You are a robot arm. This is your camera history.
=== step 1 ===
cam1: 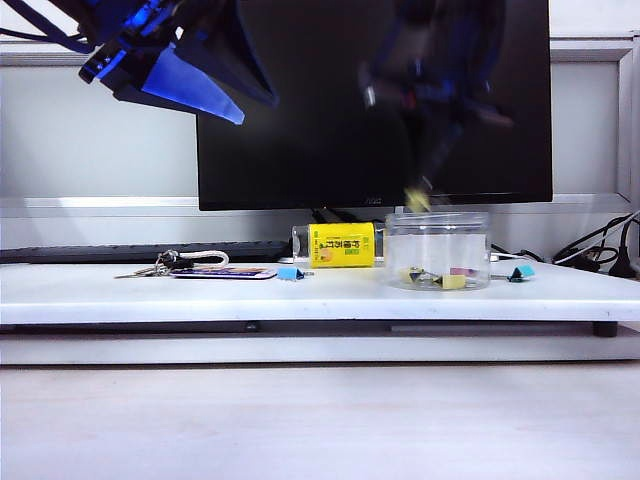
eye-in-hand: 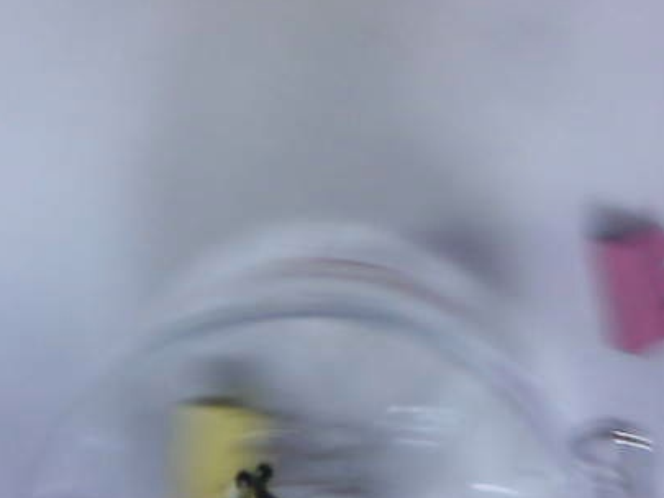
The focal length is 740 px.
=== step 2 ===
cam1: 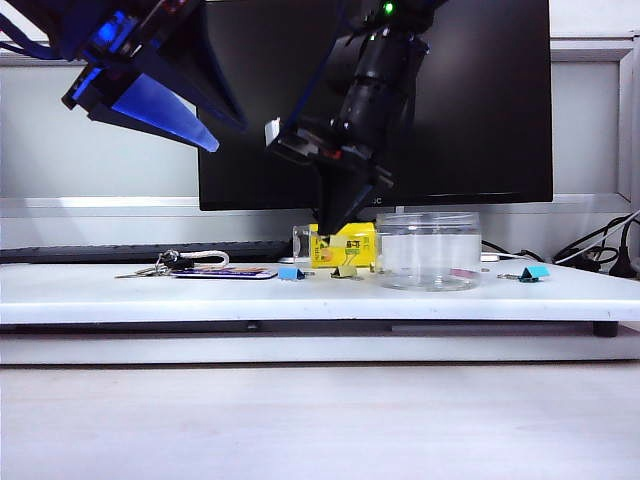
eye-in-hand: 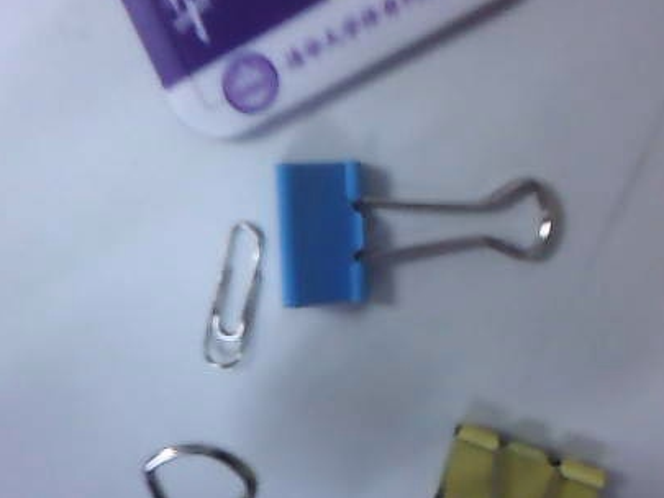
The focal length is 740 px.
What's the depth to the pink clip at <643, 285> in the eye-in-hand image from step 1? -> The pink clip at <643, 285> in the eye-in-hand image from step 1 sits about 17.2 centimeters away.
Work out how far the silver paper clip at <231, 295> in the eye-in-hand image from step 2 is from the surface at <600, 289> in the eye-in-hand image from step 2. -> It's about 6.7 centimeters.
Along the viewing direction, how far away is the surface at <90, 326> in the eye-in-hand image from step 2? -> I'd estimate 14.7 centimeters.
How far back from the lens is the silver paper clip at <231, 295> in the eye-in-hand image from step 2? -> About 14.3 centimeters from the camera.
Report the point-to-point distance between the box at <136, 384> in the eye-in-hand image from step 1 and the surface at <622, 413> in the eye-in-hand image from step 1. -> That's roughly 12.1 centimeters.
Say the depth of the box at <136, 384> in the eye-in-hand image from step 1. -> 19.0 centimeters or so.
